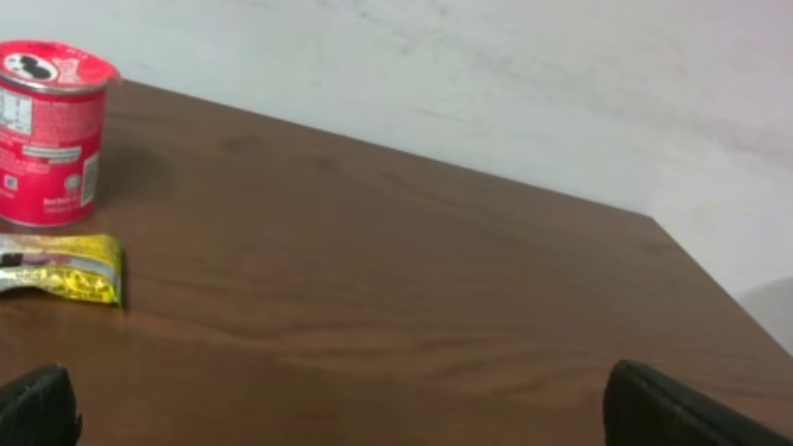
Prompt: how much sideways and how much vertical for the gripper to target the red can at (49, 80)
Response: left by 16.7 cm / up by 0.4 cm

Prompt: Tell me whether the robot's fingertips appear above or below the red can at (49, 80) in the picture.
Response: below

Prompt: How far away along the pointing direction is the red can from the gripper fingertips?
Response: around 24.8 cm

